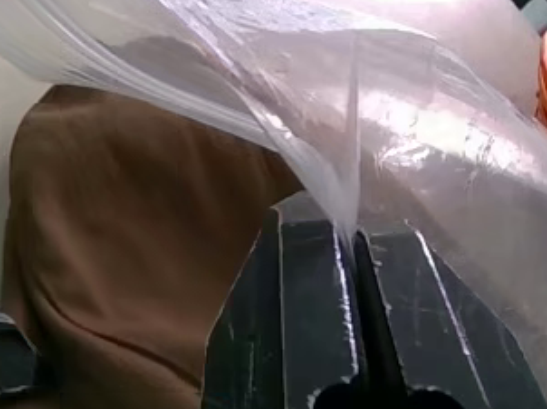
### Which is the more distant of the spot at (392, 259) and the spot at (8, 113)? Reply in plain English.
That would be the spot at (8, 113).

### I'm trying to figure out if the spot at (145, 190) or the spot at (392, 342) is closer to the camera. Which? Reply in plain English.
The spot at (392, 342), by the look of it.

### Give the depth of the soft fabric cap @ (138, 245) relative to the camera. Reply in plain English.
It's about 21 cm away.

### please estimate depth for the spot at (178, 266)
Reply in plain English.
Estimated at 21 cm.

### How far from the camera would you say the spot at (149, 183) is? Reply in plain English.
It's 22 cm away.

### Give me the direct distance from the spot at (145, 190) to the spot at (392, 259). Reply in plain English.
Approximately 14 cm.

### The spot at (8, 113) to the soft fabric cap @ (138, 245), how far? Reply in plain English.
Looks like 6 cm.

